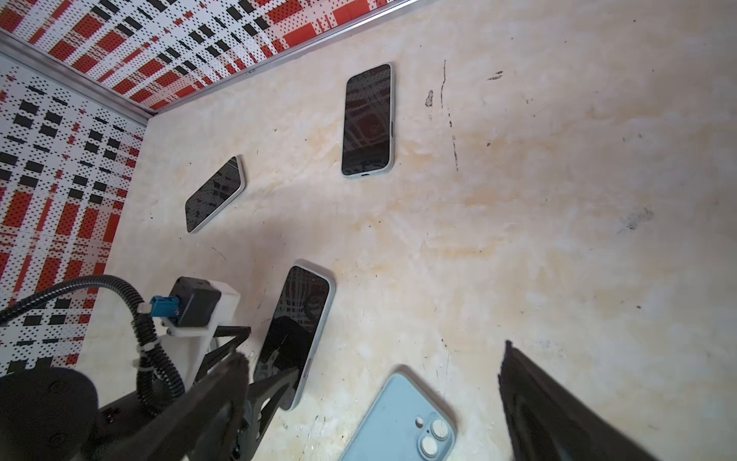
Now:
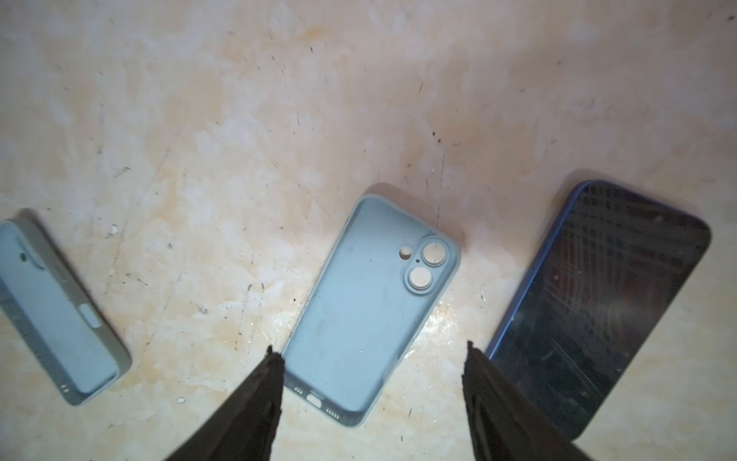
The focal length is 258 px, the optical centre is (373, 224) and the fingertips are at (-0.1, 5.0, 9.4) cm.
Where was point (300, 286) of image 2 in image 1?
[348, 426]
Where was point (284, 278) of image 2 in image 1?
[338, 417]
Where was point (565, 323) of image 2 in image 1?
out of view
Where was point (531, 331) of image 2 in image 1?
out of view
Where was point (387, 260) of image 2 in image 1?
[406, 424]
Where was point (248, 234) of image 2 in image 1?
[323, 378]
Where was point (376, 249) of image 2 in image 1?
[400, 413]
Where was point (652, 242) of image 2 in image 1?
out of view
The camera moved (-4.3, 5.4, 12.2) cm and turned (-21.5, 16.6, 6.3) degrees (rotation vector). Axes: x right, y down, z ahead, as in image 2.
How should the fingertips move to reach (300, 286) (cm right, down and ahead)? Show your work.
Same point in image 1: (348, 426)
Lens distortion: small, but non-square pixels can throw off triangulation
Depth ≈ 18.7 cm
Right of the camera ≈ -5.3 cm
Down from the camera ≈ 4.2 cm
Offset = (right, down, depth) − fingertips = (-5.3, 4.2, 18.7) − (-0.1, 5.0, 9.4) = (-5.2, -0.8, 9.3) cm
Would the fingertips close on that exact spot? no
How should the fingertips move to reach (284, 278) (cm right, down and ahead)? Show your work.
Same point in image 1: (338, 417)
Lens distortion: small, but non-square pixels can throw off triangulation
Depth ≈ 18.8 cm
Right of the camera ≈ -6.5 cm
Down from the camera ≈ 3.6 cm
Offset = (right, down, depth) − fingertips = (-6.5, 3.6, 18.8) − (-0.1, 5.0, 9.4) = (-6.4, -1.4, 9.4) cm
Would the fingertips close on that exact spot? no
